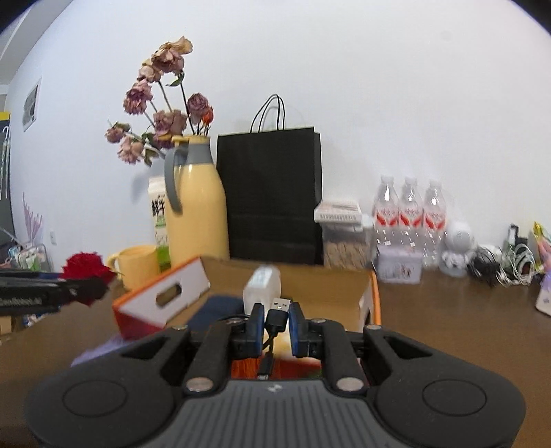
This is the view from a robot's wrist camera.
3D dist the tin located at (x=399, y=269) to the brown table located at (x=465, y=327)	206 mm
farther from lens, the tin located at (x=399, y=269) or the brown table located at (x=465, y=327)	the tin
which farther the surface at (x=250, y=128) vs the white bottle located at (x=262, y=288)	the surface at (x=250, y=128)
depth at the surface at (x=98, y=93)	782 mm
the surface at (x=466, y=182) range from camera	515 mm
